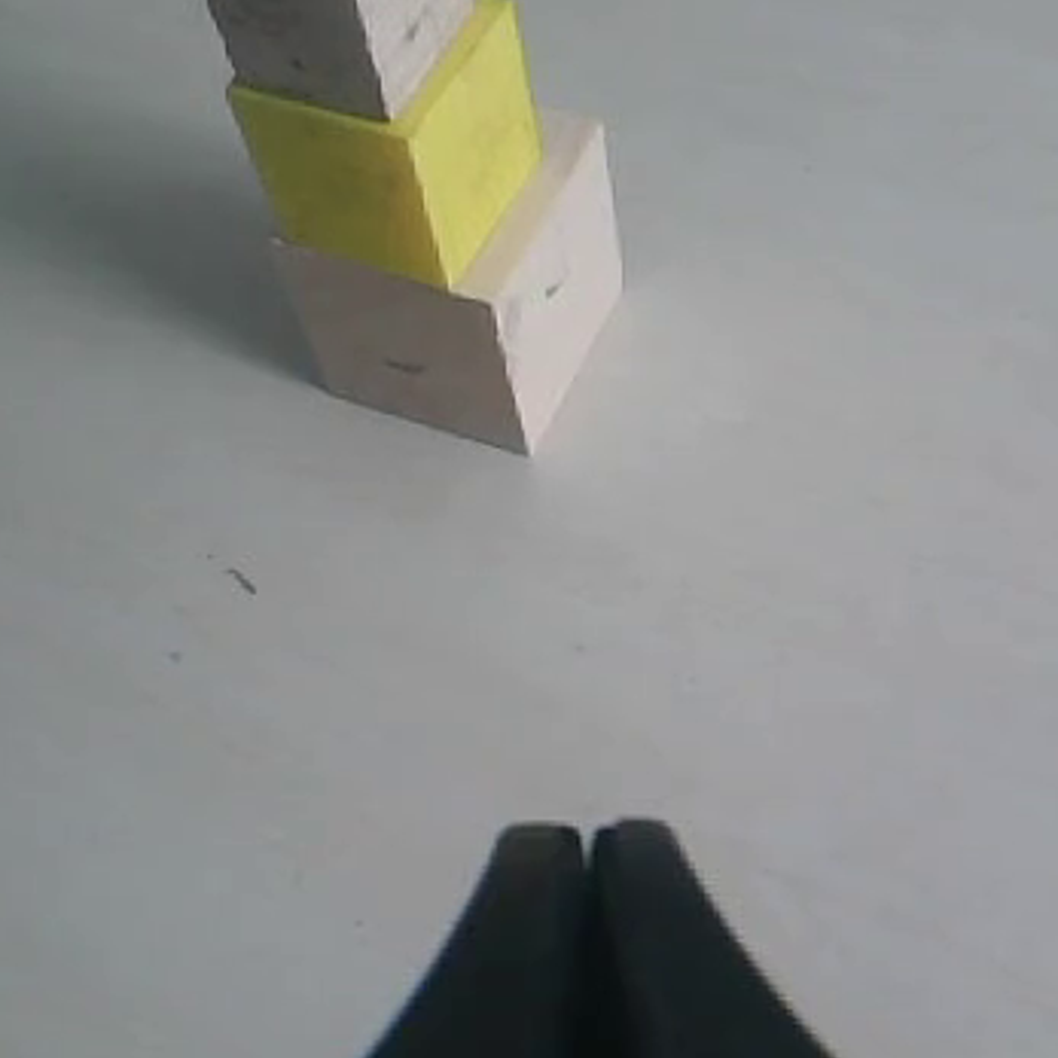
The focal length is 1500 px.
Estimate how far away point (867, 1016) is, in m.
0.399
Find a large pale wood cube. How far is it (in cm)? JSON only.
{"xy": [474, 361], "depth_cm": 47.5}
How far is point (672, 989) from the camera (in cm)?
8.9
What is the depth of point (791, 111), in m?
0.585
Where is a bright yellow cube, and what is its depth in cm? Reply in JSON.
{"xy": [407, 196], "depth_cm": 41.8}
